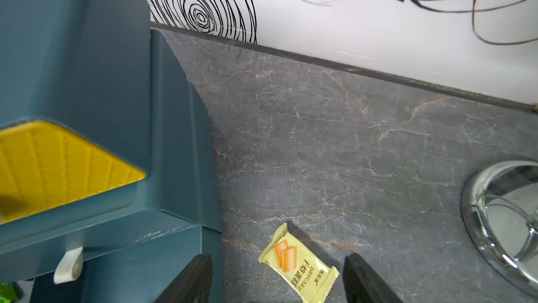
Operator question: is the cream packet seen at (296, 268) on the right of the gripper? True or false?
True.
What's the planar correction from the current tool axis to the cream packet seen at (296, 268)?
Right 0.8 inches, then down 5.3 inches.
